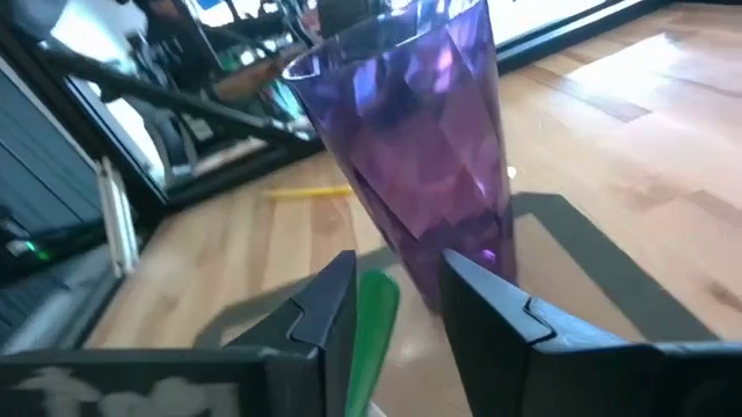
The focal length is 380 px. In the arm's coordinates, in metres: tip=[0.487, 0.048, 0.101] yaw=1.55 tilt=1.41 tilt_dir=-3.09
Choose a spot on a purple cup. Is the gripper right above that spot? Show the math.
Purple cup: pixel (392, 85)
Where the gripper would land: below the image
Gap right in the image ≈ 0.014 m
Gap up in the image ≈ 0.048 m
Image right, in the arm's axes = (cos(yaw), sin(yaw)) = (cos(1.55), sin(1.55)) = (0.021, 1.000)
Image up, in the arm's axes = (-sin(yaw), cos(yaw)) = (-1.000, 0.021)
Move = gap right × image right + gap up × image up = 0.014 × (0.021, 1.000) + 0.048 × (-1.000, 0.021) = (-0.048, 0.015) m
Goal = tip + move = (0.487, 0.048) + (-0.048, 0.015) = (0.439, 0.063) m
Distance to move = √((-0.048)² + 0.015²) = 0.050 m
Lined up (within 0.02 m)? 0.050 ≥ 0.02, so no
